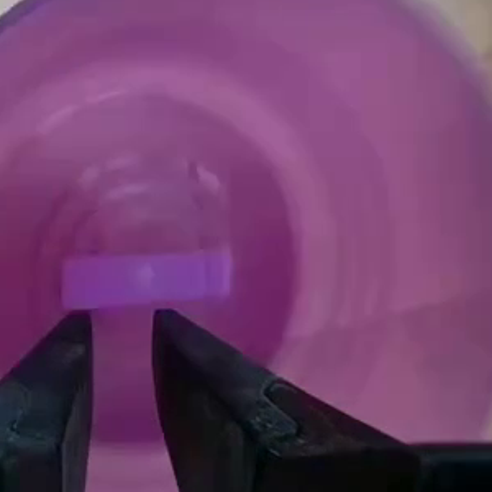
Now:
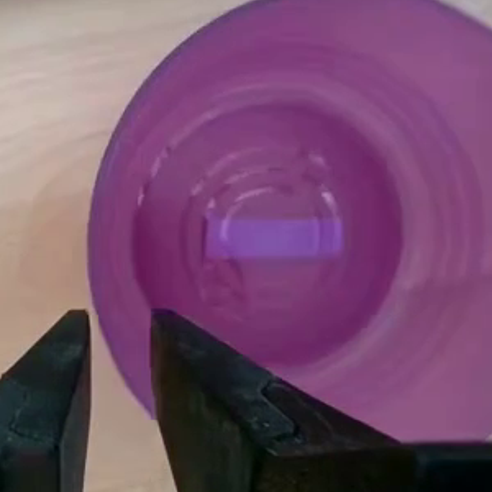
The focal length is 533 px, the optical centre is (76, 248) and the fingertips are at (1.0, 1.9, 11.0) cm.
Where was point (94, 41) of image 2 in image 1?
out of view
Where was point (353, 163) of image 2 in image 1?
[243, 178]
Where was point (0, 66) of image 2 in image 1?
out of view
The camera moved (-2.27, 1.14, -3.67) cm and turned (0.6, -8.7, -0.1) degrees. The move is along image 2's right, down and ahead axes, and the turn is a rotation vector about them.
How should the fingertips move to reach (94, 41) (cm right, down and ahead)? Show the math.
Same point in image 1: out of view, so can't triangulate
Depth by eye ~ 15.2 cm
Right of the camera = (x - centre x) * depth / focal length = (94 - 76) * 15.2 / 533 = 0.5 cm
Down from the camera = (y - centre y) * depth / focal length = (41 - 248) * 15.2 / 533 = -5.9 cm
From the fingertips = (right, down, depth) - fingertips = (0.5, -5.9, 15.2) - (1.0, 1.9, 11.0) = (-0.5, -7.8, 4.2) cm
Between the fingers? no
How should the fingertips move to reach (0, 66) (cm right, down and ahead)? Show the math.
Same point in image 1: out of view, so can't triangulate
Depth by eye ~ 15.2 cm
Right of the camera = (x - centre x) * depth / focal length = (0 - 76) * 15.2 / 533 = -2.2 cm
Down from the camera = (y - centre y) * depth / focal length = (66 - 248) * 15.2 / 533 = -5.2 cm
From the fingertips = (right, down, depth) - fingertips = (-2.2, -5.2, 15.2) - (1.0, 1.9, 11.0) = (-3.2, -7.1, 4.2) cm
Between the fingers? no
